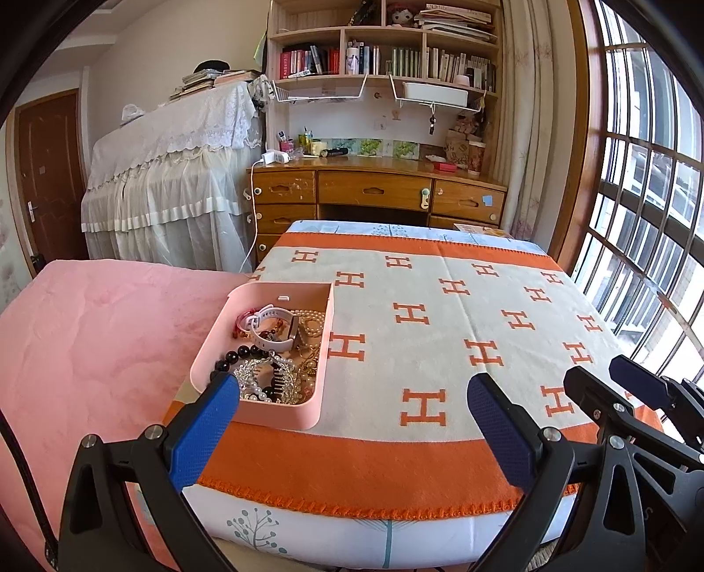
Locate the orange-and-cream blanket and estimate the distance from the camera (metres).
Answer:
(439, 335), 0.335 metres

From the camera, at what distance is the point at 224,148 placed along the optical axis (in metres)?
1.073

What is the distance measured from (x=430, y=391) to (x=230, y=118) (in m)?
1.416

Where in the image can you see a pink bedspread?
[97,343]

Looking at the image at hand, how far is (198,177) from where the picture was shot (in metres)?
1.033

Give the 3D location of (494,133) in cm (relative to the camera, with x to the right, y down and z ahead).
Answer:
(71.7, -82.3, 102.8)

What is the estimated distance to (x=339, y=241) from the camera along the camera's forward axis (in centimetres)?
55.9

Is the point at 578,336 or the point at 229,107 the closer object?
the point at 578,336

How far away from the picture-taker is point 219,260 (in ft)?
4.097

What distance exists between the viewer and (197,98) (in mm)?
993

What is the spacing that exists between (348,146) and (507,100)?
950 millimetres

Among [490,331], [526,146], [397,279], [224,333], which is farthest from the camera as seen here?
[526,146]

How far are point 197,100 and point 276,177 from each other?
0.740 meters

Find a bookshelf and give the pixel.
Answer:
[386,53]

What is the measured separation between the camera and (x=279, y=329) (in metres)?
0.333

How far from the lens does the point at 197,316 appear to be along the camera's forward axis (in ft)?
1.813

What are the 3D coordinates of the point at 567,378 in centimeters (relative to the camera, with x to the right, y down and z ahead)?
(12.4, 4.6, 11.3)

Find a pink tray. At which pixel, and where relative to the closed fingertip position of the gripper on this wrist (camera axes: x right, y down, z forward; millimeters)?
[323, 348], offset (-26, 14, 135)

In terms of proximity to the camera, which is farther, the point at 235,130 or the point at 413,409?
the point at 235,130

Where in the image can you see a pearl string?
(314, 321)

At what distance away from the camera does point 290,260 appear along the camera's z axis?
0.487 meters

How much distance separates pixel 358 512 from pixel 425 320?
0.848ft

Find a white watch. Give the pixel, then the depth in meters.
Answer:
[275, 328], 0.326 meters
